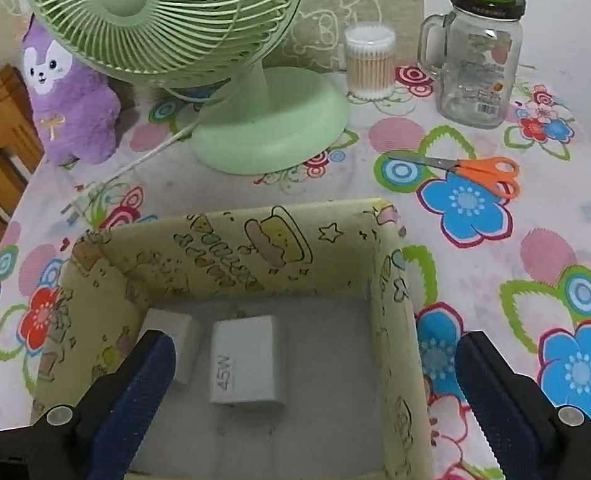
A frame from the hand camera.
Query: Depth-wise, pixel column 31, row 361 or pixel column 390, row 83: which comes first?
Result: pixel column 31, row 361
Query: Which sits further from the lens, pixel column 525, row 165 or pixel column 241, row 326?
Result: pixel column 525, row 165
Query: Compute the norm of the vector from pixel column 31, row 361 to pixel column 85, row 273. Answer in centimeters.
Result: ~16.1 cm
Query: Determine whether pixel column 85, row 273 or pixel column 412, row 229 is closer to the camera.
Result: pixel column 85, row 273
Query: Does pixel column 62, row 260 fall at a range of less than 20 cm from the camera?
Result: nope
